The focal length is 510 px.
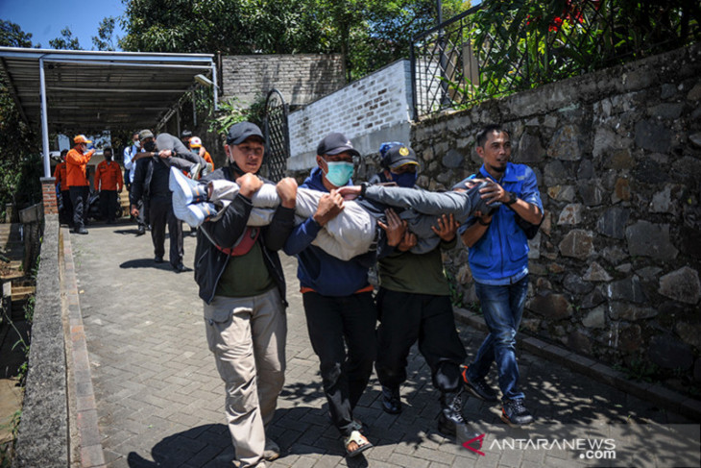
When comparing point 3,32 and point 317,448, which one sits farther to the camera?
point 3,32

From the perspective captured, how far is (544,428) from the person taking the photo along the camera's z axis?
137 inches

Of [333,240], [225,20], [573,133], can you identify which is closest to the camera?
[333,240]

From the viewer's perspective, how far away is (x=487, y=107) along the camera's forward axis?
568 cm

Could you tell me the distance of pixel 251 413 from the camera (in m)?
2.92

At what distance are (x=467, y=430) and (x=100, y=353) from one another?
3.82 metres

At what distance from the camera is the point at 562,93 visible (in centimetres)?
475

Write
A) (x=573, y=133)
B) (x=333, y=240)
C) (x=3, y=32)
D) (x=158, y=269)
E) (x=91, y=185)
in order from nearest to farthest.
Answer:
(x=333, y=240)
(x=573, y=133)
(x=158, y=269)
(x=91, y=185)
(x=3, y=32)

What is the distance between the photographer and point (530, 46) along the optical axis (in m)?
5.41

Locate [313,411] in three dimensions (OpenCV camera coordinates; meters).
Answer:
(-0.29, 1.37, 3.93)

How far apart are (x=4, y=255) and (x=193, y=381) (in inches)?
599

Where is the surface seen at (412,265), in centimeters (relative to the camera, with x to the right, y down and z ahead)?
(41, 21, 337)

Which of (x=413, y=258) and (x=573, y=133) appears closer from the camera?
(x=413, y=258)

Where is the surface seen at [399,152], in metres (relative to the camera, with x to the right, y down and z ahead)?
(0.33, -0.54, 3.37)

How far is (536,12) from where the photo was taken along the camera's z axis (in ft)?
14.8

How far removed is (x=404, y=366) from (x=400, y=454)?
57 cm

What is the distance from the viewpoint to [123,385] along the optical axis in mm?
4492

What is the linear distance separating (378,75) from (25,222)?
11733mm

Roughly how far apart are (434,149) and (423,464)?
4.39m

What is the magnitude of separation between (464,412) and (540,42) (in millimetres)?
3981

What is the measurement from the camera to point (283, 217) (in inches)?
116

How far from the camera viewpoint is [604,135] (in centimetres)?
439

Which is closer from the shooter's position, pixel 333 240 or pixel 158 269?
pixel 333 240
